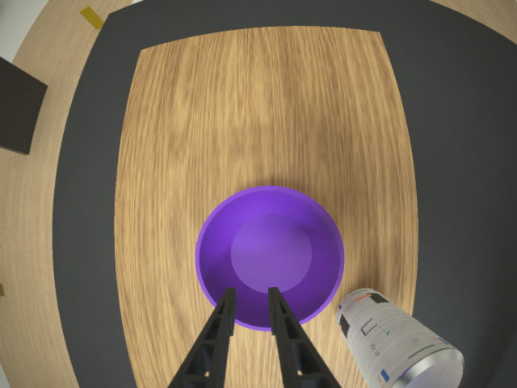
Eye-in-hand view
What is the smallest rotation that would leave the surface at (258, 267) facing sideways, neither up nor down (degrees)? 90 degrees
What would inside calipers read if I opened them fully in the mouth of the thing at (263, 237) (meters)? 0.11 m
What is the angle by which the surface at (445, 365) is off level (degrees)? 0 degrees
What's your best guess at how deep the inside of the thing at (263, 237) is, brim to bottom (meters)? 0.04 m
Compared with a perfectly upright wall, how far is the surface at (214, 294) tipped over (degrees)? 9 degrees
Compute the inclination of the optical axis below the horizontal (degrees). 81 degrees
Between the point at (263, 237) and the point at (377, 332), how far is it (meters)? 0.13 m
